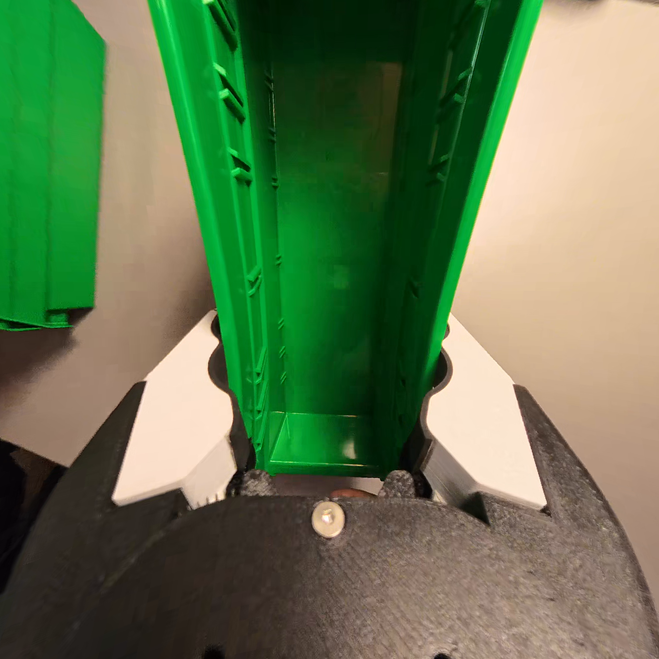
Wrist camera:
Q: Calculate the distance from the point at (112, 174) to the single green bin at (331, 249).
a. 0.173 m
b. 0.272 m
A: b
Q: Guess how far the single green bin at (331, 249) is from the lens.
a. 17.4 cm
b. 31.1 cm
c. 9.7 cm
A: a
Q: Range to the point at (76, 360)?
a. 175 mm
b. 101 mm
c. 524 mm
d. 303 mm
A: d
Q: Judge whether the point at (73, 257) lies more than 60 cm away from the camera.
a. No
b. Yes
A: a
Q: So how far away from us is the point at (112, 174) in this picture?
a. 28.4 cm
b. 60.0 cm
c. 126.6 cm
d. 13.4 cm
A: a
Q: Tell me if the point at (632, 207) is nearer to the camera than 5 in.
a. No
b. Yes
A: a
